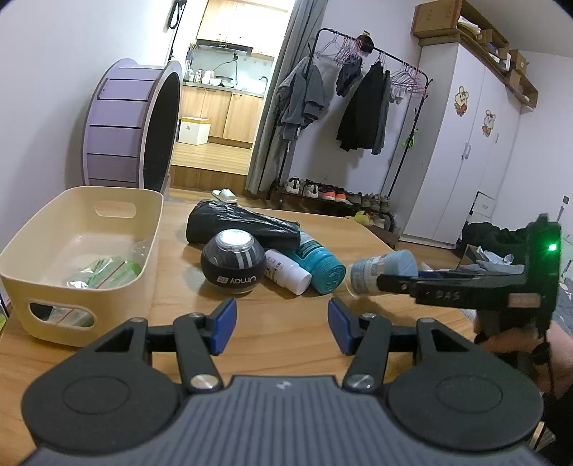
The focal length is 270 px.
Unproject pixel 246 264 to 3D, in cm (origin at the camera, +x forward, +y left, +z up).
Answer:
(26.6, 3.6, -2.3)

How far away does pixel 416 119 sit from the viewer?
1.895 m

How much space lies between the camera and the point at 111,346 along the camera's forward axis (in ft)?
0.238

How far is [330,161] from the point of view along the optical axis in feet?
7.047

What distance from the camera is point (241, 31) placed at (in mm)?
2779

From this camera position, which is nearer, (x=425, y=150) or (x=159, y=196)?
(x=159, y=196)

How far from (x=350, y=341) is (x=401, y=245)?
2.180 metres

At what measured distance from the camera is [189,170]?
200.5cm

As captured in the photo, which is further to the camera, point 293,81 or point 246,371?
point 293,81

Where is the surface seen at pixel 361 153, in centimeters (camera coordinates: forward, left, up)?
(217.5, -69.5, 75.9)

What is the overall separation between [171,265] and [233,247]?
9.1 centimetres

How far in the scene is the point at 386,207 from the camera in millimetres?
2171

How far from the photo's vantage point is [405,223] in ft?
6.780

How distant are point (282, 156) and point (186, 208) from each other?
1600 millimetres

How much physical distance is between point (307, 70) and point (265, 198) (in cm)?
107.0

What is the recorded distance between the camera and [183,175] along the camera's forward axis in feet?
6.574

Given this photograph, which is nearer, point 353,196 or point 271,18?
point 353,196

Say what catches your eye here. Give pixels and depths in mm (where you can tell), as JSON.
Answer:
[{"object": "teal ribbed-cap bottle", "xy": [321, 262], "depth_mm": 310}, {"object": "crumpled black plastic bag", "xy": [244, 224]}, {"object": "small white bottle", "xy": [288, 271], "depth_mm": 298}, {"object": "grey-blue lid", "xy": [383, 271], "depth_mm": 266}]
